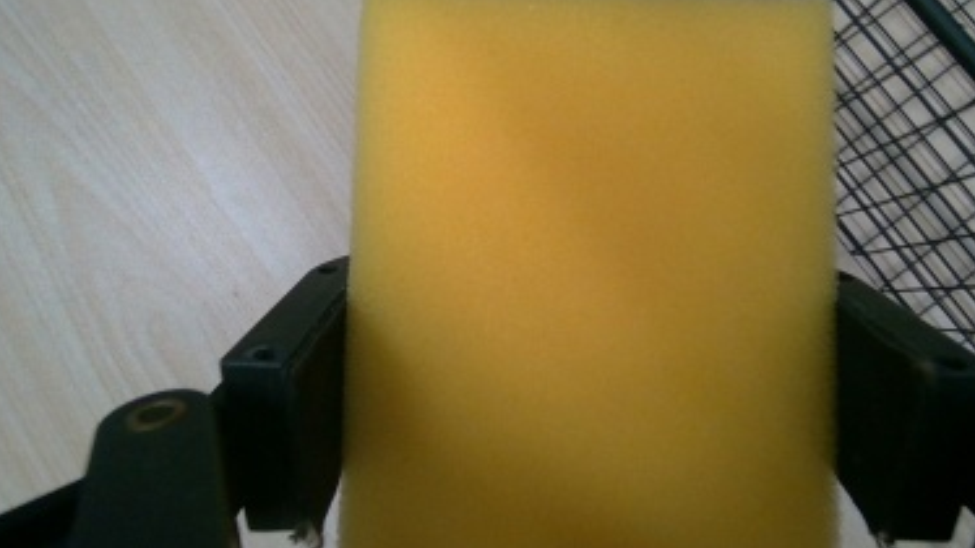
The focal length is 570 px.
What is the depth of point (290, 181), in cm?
17.6
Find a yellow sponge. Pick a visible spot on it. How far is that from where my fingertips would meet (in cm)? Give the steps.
Where the fingertips would meet: at (562, 278), depth ≈ 11.2 cm
Yellow sponge: at (590, 369), depth ≈ 7.3 cm
Forward = object depth - fingertip depth = 7.3 - 11.2 = -3.9 cm
Right of the fingertips ≈ 0.0 cm
Down from the fingertips ≈ 0.9 cm
Total distance = √(forward² + right² + down²) = √((-3.9)² + 0.0² + 0.9²) = 4.0 cm
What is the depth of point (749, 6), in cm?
7.4
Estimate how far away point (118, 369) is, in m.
0.169
